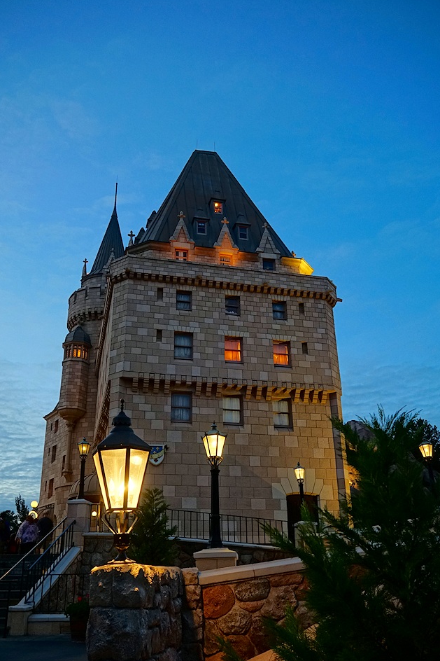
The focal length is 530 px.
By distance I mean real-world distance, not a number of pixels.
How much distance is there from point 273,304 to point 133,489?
73.4 feet

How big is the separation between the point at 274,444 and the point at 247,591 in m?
17.4

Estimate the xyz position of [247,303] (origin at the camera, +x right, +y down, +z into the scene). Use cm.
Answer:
(137, -135, 2693)

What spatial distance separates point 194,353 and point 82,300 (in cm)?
2048

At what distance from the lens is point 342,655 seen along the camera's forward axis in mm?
3512

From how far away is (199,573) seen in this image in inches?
283

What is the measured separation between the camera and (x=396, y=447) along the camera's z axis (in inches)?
172

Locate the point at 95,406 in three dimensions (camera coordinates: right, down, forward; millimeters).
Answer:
(-8910, 5431, 37921)

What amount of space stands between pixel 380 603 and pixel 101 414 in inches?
1000

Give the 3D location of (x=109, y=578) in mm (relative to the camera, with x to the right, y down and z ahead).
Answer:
(-990, 2221, 4694)

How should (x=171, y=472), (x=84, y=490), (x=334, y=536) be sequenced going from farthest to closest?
(x=84, y=490), (x=171, y=472), (x=334, y=536)

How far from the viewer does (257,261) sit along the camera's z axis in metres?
30.2

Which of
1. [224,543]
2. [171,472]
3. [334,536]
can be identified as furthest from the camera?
[171,472]

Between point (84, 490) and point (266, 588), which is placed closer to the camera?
point (266, 588)

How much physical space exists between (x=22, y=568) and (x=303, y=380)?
14930 millimetres

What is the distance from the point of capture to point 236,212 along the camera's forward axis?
33253 millimetres

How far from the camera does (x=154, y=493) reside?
47.4ft

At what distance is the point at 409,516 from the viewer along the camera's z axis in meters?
4.11

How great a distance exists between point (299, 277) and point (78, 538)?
16.9 metres

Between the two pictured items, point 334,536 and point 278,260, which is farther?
point 278,260

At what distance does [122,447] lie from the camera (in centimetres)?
579

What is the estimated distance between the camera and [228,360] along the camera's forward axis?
2551cm

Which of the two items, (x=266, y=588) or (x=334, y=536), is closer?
(x=334, y=536)
